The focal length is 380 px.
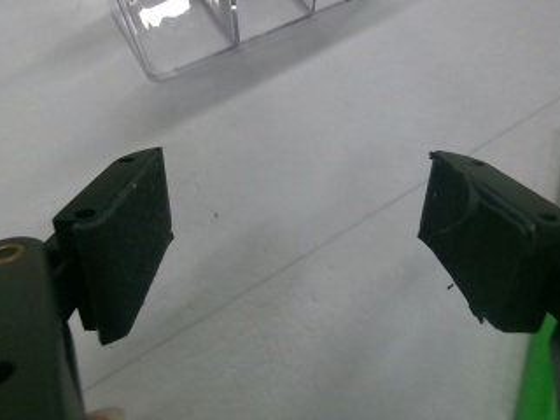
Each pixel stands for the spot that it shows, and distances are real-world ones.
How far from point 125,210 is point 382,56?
0.474 ft

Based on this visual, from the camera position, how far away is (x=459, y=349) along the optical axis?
0.125 m

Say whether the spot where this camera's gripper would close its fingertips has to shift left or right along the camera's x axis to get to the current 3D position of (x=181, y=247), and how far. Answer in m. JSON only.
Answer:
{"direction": "left", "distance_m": 0.038}

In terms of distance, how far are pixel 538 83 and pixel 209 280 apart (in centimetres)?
16.7

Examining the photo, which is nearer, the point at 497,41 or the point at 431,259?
the point at 431,259

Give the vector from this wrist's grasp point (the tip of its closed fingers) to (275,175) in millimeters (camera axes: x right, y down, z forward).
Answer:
(-4, -9, 43)

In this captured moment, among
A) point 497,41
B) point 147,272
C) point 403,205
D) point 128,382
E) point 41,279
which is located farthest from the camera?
point 497,41

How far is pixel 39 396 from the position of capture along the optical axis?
0.045 metres

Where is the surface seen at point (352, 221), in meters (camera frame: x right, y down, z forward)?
(0.027, 0.004, 0.144)

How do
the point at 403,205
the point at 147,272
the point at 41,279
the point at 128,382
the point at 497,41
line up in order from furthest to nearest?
the point at 497,41
the point at 403,205
the point at 128,382
the point at 147,272
the point at 41,279

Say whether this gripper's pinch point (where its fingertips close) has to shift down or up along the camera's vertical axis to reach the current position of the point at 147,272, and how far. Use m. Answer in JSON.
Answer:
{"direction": "down", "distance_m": 0.020}

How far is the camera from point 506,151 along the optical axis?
15.8 centimetres

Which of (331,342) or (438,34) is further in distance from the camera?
(438,34)

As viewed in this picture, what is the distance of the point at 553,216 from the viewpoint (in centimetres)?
7.5

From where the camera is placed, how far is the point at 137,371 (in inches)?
4.72

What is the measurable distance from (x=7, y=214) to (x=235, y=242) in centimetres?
8.8

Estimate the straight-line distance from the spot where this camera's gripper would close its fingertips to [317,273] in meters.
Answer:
0.040

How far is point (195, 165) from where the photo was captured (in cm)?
15.2

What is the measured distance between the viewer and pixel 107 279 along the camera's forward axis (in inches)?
2.97

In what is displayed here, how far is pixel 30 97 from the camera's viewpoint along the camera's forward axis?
16.4 cm

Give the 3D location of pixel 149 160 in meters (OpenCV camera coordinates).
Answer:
(-0.034, -0.013, 0.097)

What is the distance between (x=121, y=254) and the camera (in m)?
0.080

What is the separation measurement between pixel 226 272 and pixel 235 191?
0.106 feet

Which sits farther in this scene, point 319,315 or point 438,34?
point 438,34

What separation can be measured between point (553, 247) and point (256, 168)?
0.103 m

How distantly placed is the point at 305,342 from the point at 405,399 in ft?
0.115

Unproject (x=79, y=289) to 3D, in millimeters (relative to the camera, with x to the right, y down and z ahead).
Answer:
(-41, 16, 76)
